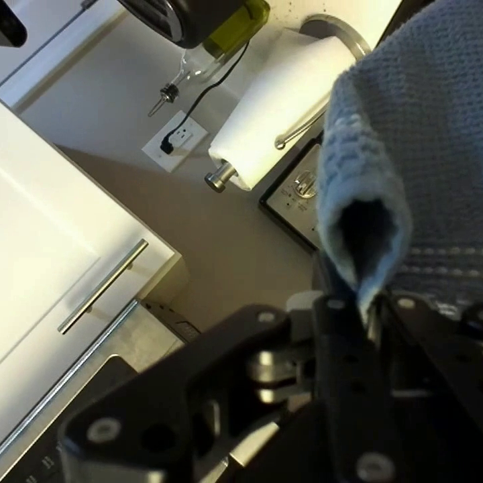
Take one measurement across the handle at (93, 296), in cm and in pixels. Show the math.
Real span ≈ 15.6 cm
Edge pixels: (60, 333), (146, 240)
Span in the image = sqrt((146 - 60)^2 + (333 - 240)^2) = 127 px
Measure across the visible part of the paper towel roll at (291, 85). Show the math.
Real span ≈ 27.4 cm
Edge pixels: (235, 170), (323, 39)
Span in the image = sqrt((323 - 235)^2 + (170 - 39)^2) = 158 px
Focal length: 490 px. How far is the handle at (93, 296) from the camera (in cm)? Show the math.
Depth = focal length * real span / span in the image = 490 * 15.6 / 127 = 60.2 cm
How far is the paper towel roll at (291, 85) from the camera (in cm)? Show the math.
Depth = focal length * real span / span in the image = 490 * 27.4 / 158 = 85.0 cm
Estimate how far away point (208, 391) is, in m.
0.10
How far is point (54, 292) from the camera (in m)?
0.65
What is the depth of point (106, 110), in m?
1.02
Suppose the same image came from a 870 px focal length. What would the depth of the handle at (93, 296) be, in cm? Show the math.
Depth = focal length * real span / span in the image = 870 * 15.6 / 127 = 106.9 cm
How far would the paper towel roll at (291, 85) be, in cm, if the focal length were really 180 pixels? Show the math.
Depth = focal length * real span / span in the image = 180 * 27.4 / 158 = 31.2 cm
